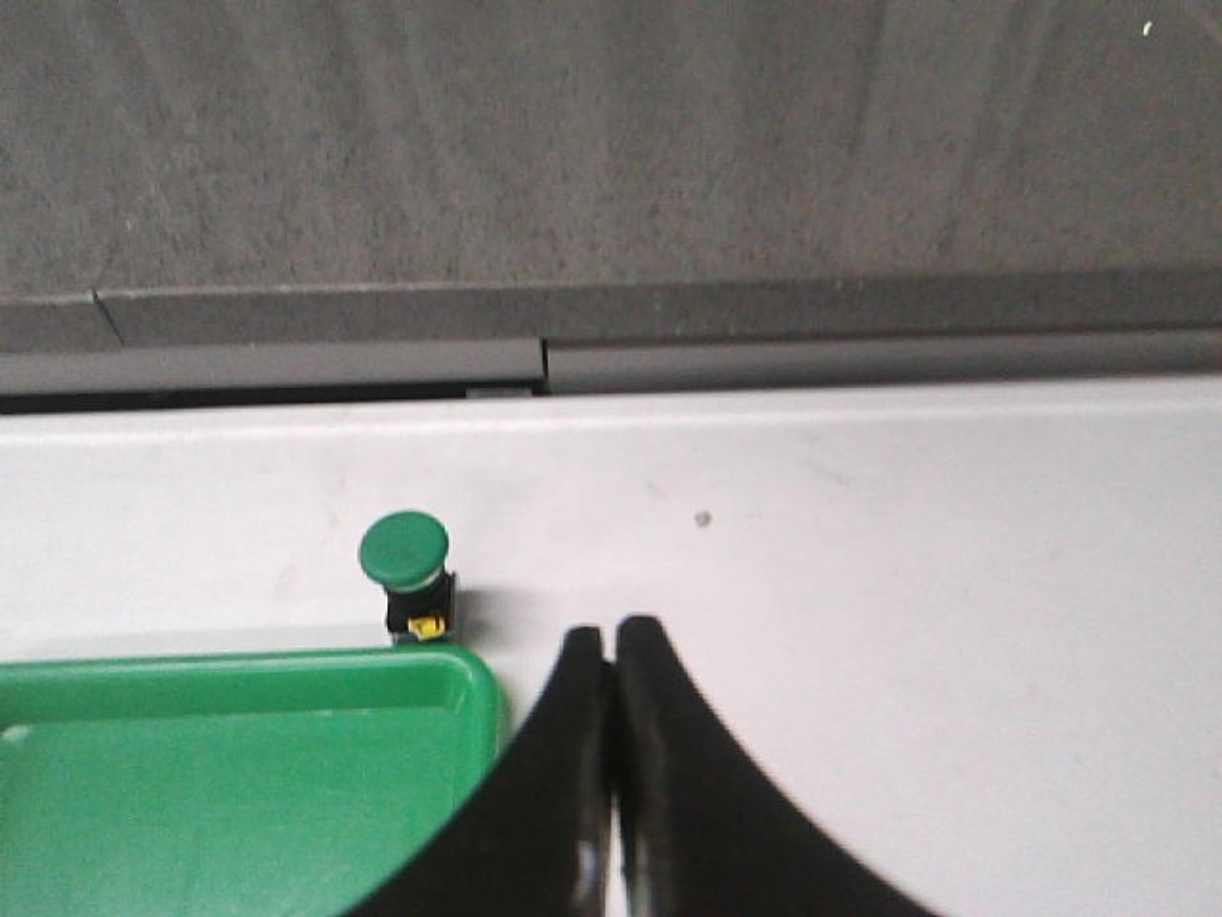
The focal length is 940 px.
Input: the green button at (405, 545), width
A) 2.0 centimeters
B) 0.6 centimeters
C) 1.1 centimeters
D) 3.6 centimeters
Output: D)
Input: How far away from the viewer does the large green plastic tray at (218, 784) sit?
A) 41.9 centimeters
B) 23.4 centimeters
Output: A)
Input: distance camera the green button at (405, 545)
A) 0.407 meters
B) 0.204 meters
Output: A)
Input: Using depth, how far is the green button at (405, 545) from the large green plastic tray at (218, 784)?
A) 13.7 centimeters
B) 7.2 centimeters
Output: A)
